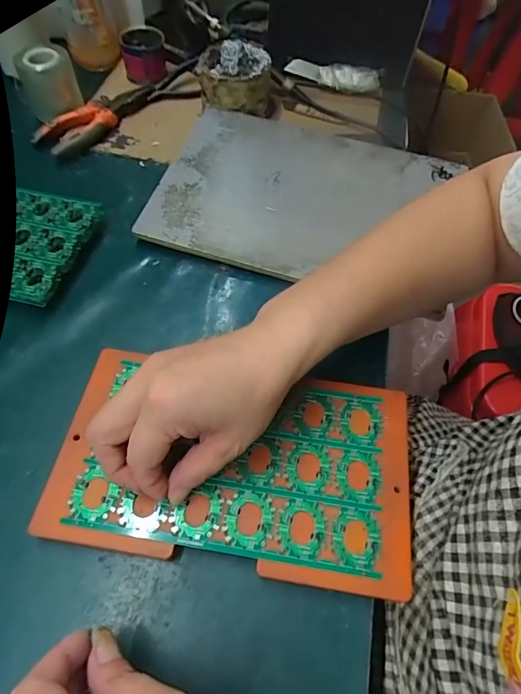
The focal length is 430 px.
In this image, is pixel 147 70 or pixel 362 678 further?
pixel 147 70

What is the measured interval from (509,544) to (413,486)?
0.168m

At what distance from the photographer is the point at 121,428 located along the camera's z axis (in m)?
0.244

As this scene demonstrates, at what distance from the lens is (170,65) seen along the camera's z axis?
591mm

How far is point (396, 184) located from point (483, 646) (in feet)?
1.308

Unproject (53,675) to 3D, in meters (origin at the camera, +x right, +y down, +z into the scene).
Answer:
(-0.091, 0.144, 0.187)

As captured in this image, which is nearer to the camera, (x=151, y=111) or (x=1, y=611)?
(x=1, y=611)

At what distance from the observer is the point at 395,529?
0.274 m

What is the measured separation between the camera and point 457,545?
241 millimetres

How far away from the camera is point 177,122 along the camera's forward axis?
534 mm

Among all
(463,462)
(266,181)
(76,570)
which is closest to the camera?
(76,570)

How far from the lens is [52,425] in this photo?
32.2cm

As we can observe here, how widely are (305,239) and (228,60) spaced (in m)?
0.253

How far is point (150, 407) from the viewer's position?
22.5 centimetres

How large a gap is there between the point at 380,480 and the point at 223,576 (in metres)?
0.120

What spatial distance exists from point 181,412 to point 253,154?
34.0 centimetres

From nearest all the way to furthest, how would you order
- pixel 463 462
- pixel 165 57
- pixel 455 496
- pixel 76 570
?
pixel 76 570 < pixel 455 496 < pixel 463 462 < pixel 165 57

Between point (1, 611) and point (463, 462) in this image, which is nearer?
point (1, 611)

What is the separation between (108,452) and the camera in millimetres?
249

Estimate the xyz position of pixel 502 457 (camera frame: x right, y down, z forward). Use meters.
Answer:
(0.125, 0.057, 0.219)

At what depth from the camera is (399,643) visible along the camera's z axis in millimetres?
293

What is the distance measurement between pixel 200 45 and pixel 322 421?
55.2 cm

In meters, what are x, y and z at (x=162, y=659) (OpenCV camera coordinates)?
(-0.057, 0.183, 0.250)
